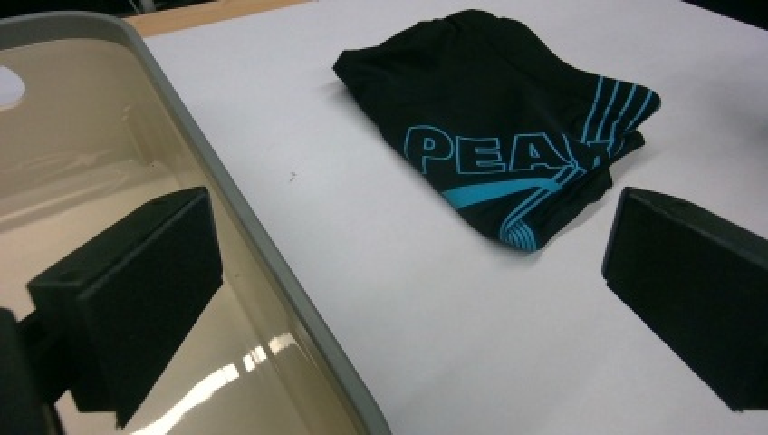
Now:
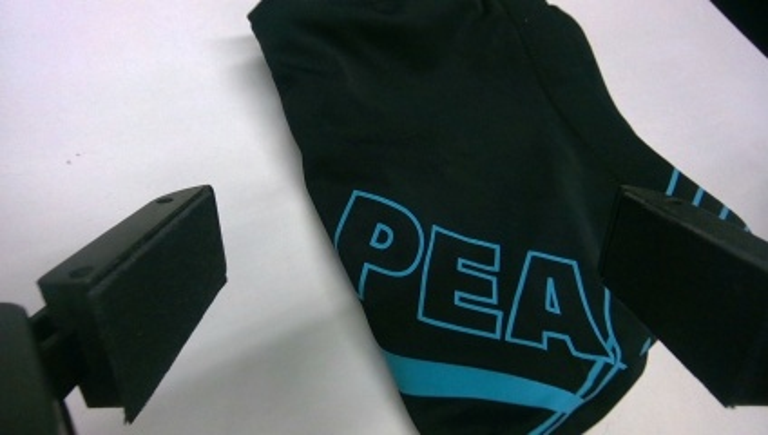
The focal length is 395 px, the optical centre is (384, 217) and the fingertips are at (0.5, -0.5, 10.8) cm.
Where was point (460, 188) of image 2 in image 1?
[467, 117]
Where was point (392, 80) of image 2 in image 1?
[414, 76]
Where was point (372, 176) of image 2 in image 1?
[416, 119]
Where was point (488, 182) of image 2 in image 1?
[484, 111]
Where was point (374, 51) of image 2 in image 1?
[401, 65]
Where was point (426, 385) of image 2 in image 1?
[469, 199]
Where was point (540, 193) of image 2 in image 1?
[517, 109]
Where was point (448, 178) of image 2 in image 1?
[459, 114]
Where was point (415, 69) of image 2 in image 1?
[426, 69]
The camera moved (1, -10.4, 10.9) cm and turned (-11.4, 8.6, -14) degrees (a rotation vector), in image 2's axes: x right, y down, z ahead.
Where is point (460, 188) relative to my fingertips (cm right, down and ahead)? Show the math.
In image 1: (467, 117)
Lens distortion: small
Corrected for the turn = (467, 117) rotated by (11.4, -8.6, 14) degrees = (443, 50)
Disparity in y = 50 - 188 = -138 px
Pixels from centre = 50 - 217 = -167 px
Depth = (focal length * move down - pixels from centre * move ahead) / disparity = (395 * (-10.4) - (-167) * 10.9) / (-138) = (-4108 - (-1820.3)) / (-138) = -2287.7 / (-138) = 16.6 cm
Right of the camera = (x - centre x) * depth / focal length = (460 - 384) * 16.6 / 395 = 3.2 cm
Down from the camera = (y - centre y) * depth / focal length = (188 - 217) * 16.6 / 395 = -1.2 cm
Offset = (right, down, depth) - fingertips = (3.2, -1.2, 16.6) - (0.5, -0.5, 10.8) = (2.7, -0.7, 5.8) cm
Between the fingers? no
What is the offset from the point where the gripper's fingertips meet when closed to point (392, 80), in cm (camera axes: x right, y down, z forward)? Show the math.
In image 1: (414, 76)
Lens distortion: small
Corrected for the turn = (414, 76) rotated by (11.4, -8.6, 14) degrees = (401, -13)
Disparity in y = -13 - 80 = -93 px
Pixels from centre = -13 - 217 = -230 px
Depth = (focal length * move down - pixels from centre * move ahead) / disparity = (395 * (-10.4) - (-230) * 10.9) / (-93) = (-4108 - (-2507)) / (-93) = -1601 / (-93) = 17.2 cm
Right of the camera = (x - centre x) * depth / focal length = (392 - 384) * 17.2 / 395 = 0.3 cm
Down from the camera = (y - centre y) * depth / focal length = (80 - 217) * 17.2 / 395 = -6.0 cm
Offset = (right, down, depth) - fingertips = (0.3, -6.0, 17.2) - (0.5, -0.5, 10.8) = (-0.2, -5.5, 6.4) cm
Between the fingers? no
